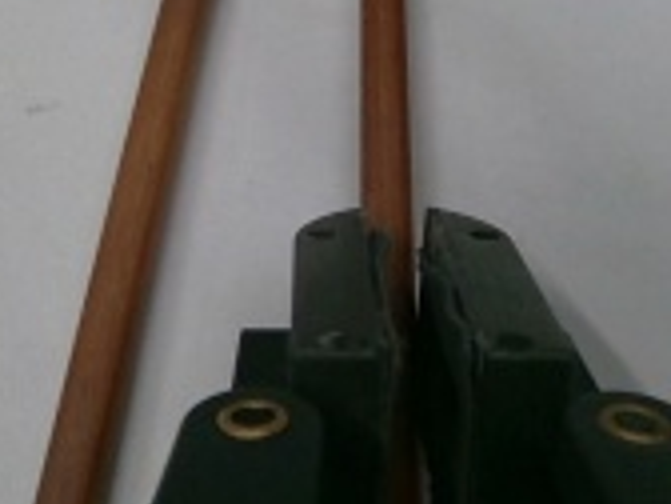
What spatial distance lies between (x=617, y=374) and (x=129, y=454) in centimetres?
6.1

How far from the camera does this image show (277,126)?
0.123 m

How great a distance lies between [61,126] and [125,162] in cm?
1.4

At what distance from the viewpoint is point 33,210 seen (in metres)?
0.120

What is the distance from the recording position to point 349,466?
0.072m

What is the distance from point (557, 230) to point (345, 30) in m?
0.043

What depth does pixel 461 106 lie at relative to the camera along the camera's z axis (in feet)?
0.402

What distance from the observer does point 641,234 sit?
0.115m

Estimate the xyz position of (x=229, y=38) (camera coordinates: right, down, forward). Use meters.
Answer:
(-0.016, -0.032, 0.128)

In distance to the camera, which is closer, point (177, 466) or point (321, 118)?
point (177, 466)

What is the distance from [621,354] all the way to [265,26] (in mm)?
68

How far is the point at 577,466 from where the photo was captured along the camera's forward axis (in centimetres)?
6.5

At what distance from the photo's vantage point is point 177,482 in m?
0.061

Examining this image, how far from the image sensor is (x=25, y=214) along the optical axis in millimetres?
120

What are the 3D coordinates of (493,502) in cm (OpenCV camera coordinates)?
(1.3, 2.1, 7.3)

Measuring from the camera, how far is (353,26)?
5.04 inches

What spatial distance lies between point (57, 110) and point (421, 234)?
0.191 ft

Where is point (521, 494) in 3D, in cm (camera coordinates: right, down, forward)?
(1.5, 2.0, 7.3)

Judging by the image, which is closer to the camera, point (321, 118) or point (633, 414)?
point (633, 414)

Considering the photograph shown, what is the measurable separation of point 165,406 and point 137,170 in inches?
1.26

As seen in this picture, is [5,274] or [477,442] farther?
[5,274]
